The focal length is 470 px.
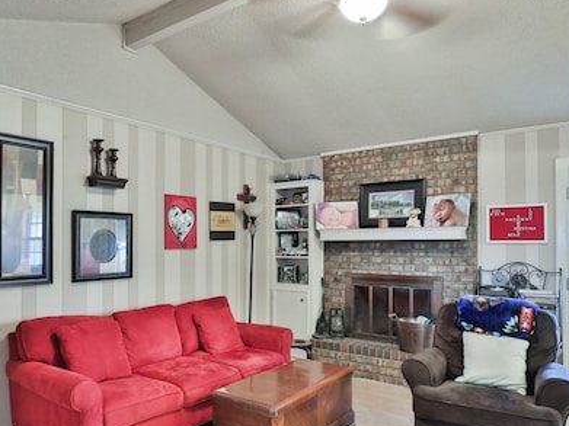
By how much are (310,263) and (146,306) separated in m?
2.01

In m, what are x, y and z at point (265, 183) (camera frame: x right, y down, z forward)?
(-0.25, -0.35, 5.69)

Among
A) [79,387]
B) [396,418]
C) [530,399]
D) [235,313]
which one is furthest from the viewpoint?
[235,313]

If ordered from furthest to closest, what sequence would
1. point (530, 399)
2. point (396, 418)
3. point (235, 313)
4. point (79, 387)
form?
1. point (235, 313)
2. point (396, 418)
3. point (530, 399)
4. point (79, 387)

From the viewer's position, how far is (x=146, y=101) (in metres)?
4.15

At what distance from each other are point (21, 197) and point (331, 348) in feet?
11.2

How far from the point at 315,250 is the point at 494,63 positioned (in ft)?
8.40

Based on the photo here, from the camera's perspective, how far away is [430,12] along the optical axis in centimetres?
332

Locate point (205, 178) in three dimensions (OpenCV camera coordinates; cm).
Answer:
(-84, -36, 485)

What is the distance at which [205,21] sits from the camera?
3606 mm

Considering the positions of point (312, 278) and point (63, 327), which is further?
point (312, 278)

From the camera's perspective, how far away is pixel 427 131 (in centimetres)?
488

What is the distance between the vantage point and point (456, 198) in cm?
480

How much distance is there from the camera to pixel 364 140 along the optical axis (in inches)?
205

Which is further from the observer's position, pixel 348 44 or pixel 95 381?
pixel 348 44

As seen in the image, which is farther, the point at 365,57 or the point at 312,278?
the point at 312,278

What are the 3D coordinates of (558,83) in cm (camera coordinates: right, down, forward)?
(210, -100, 395)

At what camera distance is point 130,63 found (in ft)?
13.0

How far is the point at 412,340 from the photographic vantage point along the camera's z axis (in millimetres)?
4702

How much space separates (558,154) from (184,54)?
3471 millimetres

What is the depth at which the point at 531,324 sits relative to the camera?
10.8ft

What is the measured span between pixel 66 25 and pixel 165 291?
2392 mm

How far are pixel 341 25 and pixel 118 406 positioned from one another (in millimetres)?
3024
